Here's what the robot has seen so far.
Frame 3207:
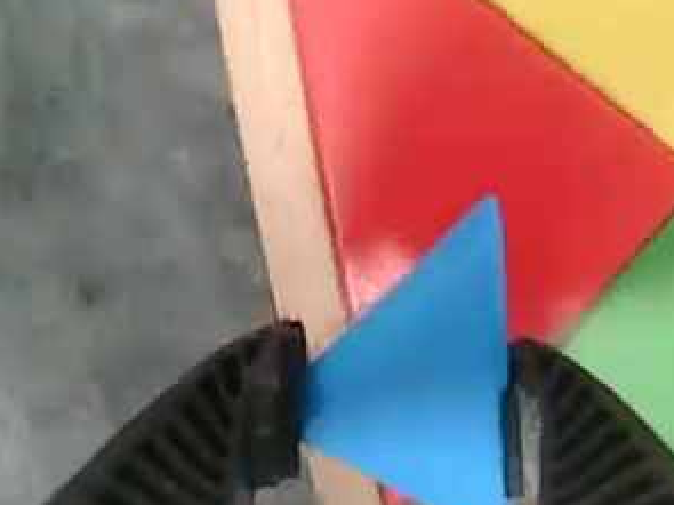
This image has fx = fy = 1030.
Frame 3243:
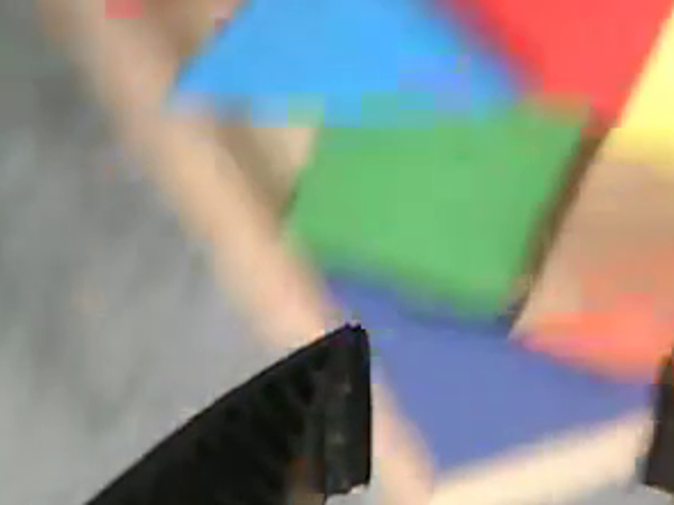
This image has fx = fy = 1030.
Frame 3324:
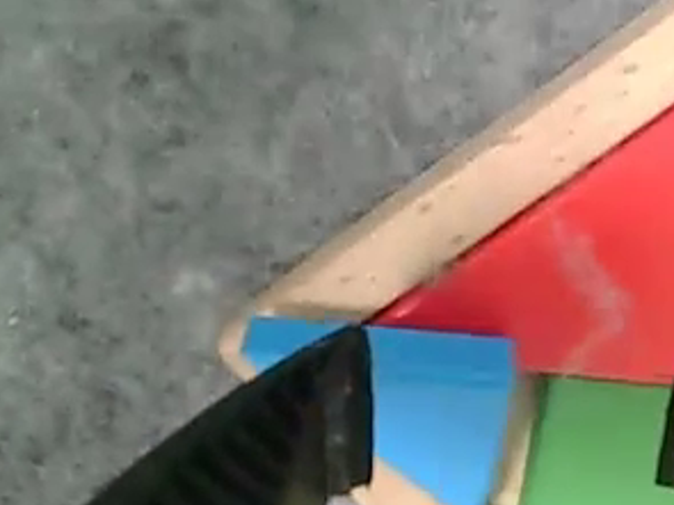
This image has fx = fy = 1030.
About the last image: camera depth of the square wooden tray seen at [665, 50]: 13 centimetres
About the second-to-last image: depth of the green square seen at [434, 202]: 15 centimetres
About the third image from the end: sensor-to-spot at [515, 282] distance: 14 centimetres
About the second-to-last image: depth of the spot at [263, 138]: 16 centimetres
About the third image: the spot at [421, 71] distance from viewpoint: 14 centimetres
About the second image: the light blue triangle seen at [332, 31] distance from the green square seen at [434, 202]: 3 centimetres
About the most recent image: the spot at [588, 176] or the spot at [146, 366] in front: the spot at [588, 176]
